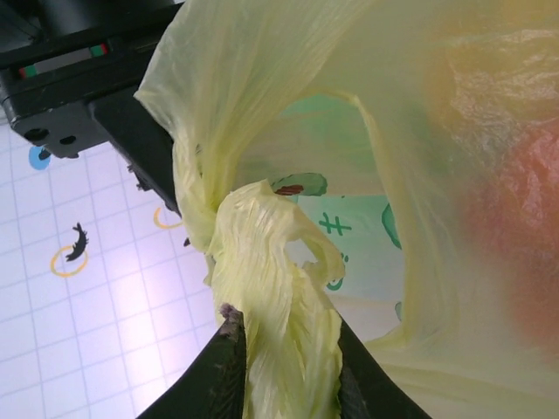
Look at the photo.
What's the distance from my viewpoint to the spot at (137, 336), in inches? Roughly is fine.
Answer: 26 inches or so.
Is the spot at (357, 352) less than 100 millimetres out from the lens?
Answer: Yep
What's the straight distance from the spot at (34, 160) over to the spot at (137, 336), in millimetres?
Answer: Just about 465 millimetres.
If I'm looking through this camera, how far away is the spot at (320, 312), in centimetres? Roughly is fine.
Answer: Close to 8 centimetres.
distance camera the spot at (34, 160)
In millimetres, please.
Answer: Maybe 763 millimetres.
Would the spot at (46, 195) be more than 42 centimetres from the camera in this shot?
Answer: Yep
